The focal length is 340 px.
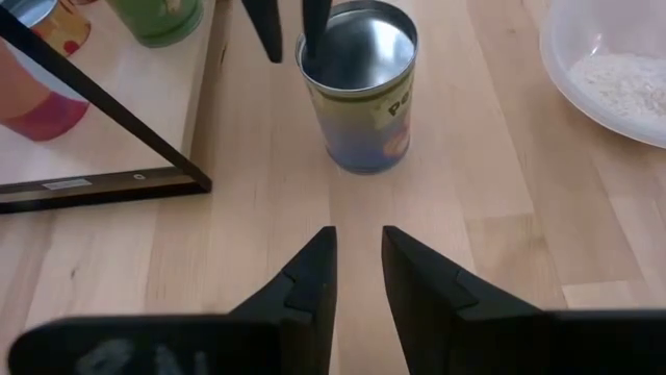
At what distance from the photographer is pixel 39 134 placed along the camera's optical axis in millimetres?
258

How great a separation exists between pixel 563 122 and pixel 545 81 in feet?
0.129

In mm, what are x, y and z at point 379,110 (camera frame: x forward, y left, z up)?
(192, -26, 43)

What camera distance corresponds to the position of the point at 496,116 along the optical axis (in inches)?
10.32

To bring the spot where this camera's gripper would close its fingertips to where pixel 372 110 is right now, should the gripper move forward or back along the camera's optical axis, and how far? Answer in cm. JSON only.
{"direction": "forward", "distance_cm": 8.1}

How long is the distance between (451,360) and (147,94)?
28.7 cm

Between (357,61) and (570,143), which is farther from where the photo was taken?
(570,143)

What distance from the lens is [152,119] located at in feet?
0.841

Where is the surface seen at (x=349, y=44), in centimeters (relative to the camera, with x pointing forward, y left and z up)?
(18.5, -0.9, 7.8)

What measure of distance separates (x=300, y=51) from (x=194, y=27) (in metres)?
0.162

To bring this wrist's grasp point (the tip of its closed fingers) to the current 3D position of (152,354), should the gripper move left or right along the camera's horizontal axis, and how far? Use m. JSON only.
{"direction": "left", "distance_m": 0.029}

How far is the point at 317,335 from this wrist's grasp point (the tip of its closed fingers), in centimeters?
5.4

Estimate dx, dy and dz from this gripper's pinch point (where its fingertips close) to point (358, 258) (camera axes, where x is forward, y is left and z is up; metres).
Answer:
(0.125, -0.007, -0.031)

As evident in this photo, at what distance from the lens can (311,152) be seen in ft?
0.903

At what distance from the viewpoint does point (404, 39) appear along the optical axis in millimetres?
182

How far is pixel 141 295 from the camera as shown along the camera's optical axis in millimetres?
248

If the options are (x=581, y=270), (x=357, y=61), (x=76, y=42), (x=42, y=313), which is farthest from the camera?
(x=76, y=42)

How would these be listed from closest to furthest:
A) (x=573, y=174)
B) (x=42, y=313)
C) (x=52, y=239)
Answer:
(x=573, y=174) → (x=42, y=313) → (x=52, y=239)

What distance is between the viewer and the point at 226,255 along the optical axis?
0.250 m

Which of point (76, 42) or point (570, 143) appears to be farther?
point (76, 42)

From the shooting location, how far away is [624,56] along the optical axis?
25.8 centimetres

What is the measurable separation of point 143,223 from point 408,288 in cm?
25.5

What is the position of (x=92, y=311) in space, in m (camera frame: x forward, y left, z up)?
(0.248, 0.177, -0.092)

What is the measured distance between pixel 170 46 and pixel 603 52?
0.353 m

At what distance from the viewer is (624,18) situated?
259 mm

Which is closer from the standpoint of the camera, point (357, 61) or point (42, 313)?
point (357, 61)

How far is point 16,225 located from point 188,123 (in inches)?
7.46
